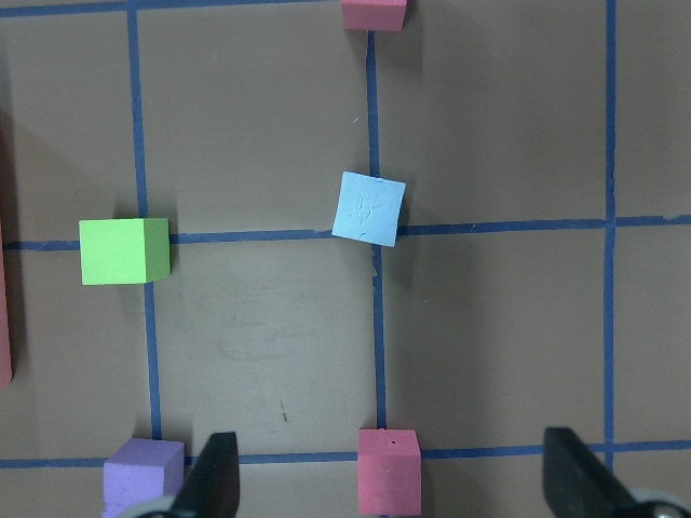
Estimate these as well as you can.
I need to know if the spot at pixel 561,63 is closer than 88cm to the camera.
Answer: yes
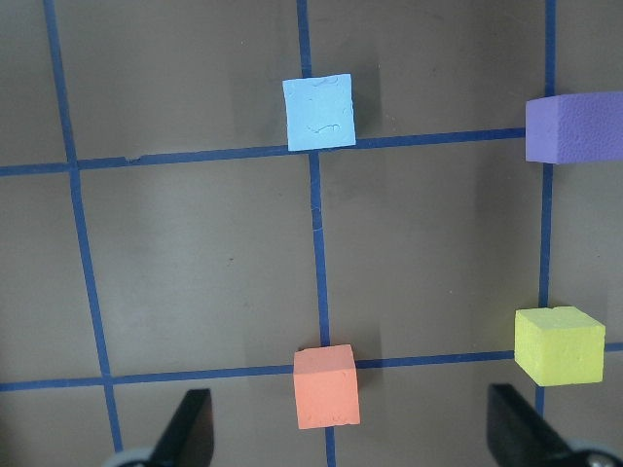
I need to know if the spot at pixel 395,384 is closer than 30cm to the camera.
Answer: no
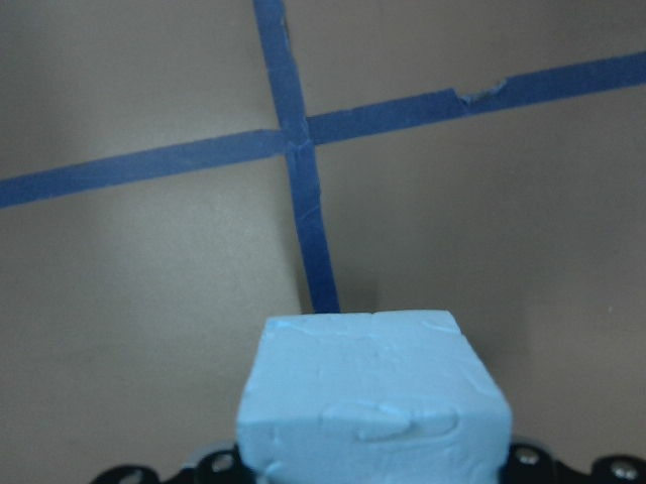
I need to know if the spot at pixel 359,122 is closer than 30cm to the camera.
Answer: yes
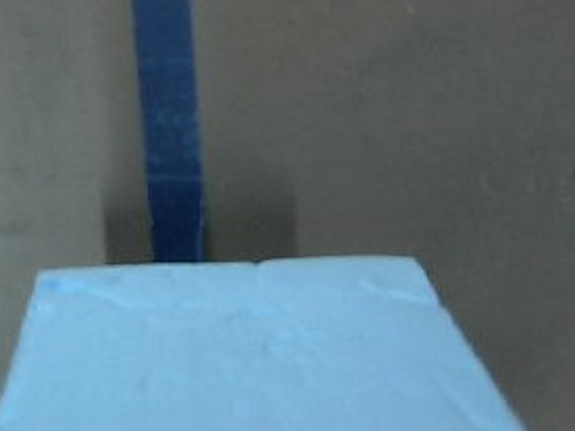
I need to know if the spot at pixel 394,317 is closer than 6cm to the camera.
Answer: no
